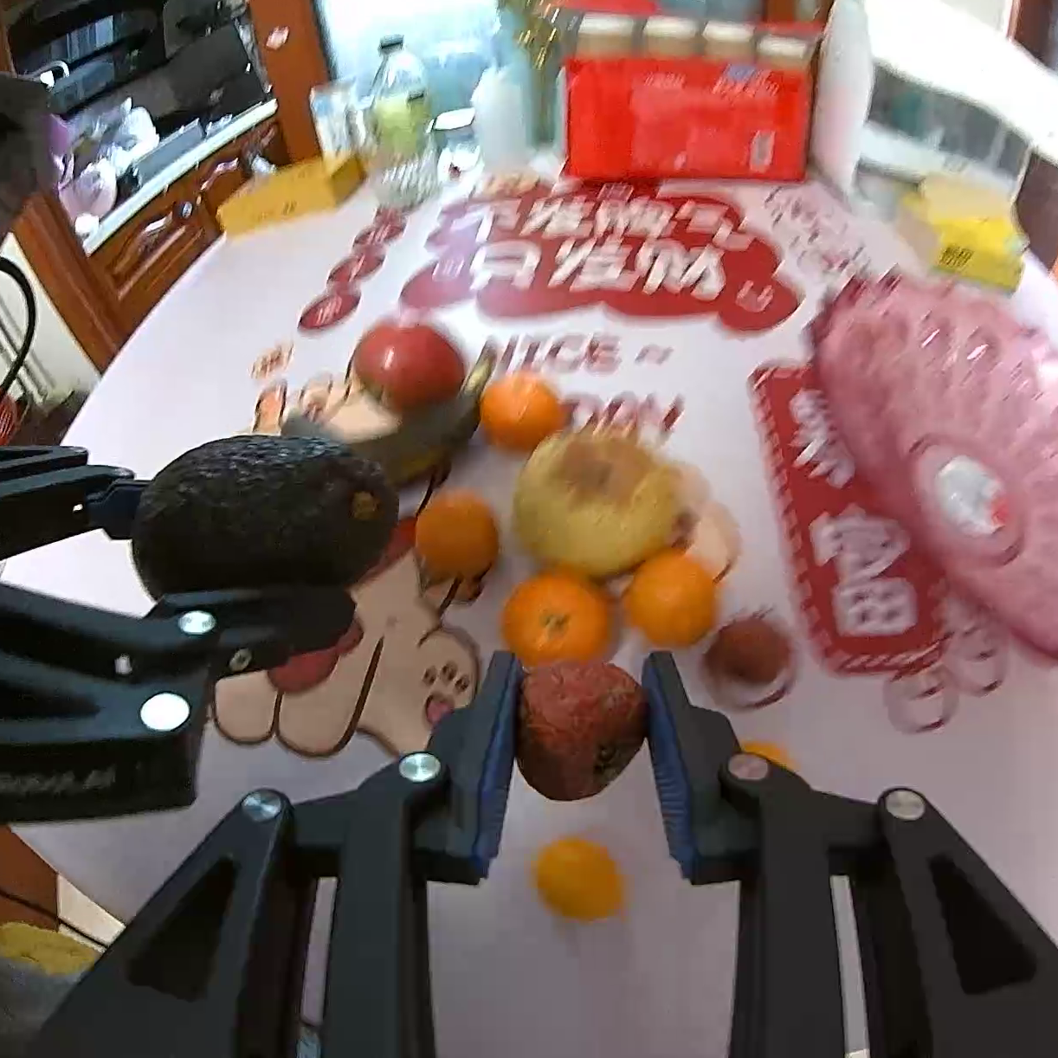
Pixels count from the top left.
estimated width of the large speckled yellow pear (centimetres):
7.2
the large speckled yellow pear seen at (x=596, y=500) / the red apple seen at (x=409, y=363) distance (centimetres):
13.6
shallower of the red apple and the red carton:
red apple
